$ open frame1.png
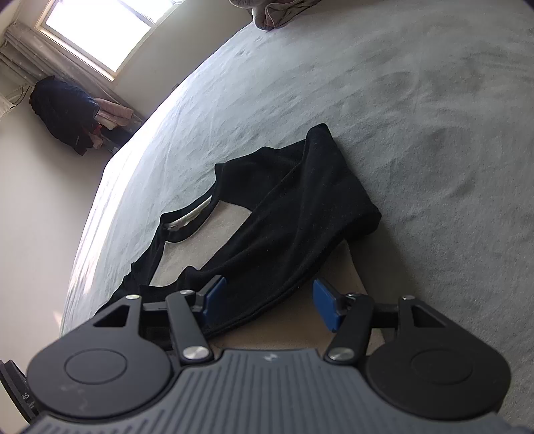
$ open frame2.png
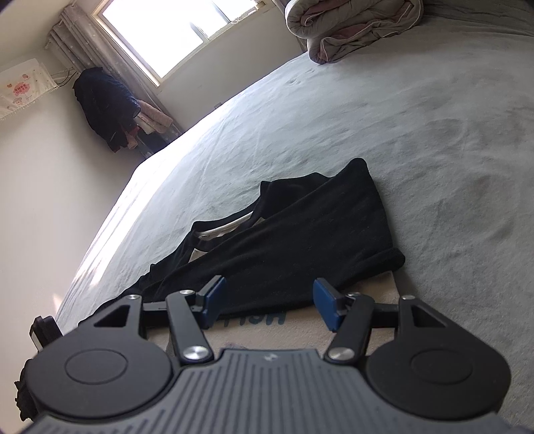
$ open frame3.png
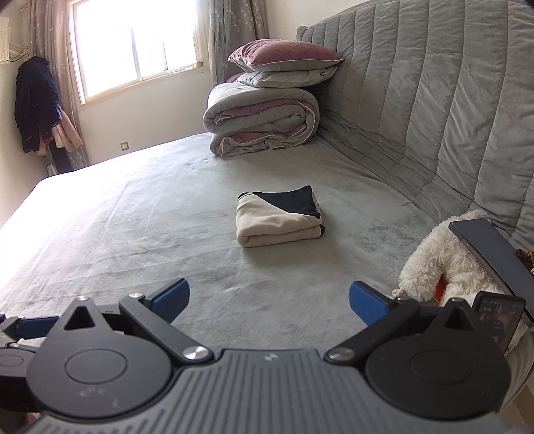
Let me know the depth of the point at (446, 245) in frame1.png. 0.141 m
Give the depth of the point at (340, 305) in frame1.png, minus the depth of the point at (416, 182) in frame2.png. -0.129 m
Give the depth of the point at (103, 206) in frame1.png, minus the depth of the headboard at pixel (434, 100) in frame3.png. 0.532 m
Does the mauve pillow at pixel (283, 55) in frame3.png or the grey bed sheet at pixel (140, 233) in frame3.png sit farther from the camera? the mauve pillow
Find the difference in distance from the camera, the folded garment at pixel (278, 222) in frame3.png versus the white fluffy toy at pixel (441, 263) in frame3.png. 0.175 m
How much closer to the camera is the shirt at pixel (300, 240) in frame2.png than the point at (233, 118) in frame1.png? 0.188 m
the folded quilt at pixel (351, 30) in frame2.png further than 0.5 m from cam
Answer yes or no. yes
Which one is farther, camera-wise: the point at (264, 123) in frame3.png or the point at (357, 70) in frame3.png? the point at (264, 123) in frame3.png
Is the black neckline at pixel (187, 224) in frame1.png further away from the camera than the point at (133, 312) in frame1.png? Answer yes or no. yes
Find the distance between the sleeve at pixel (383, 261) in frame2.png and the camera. 0.174 m
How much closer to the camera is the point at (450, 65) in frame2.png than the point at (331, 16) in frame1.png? 0.138 m
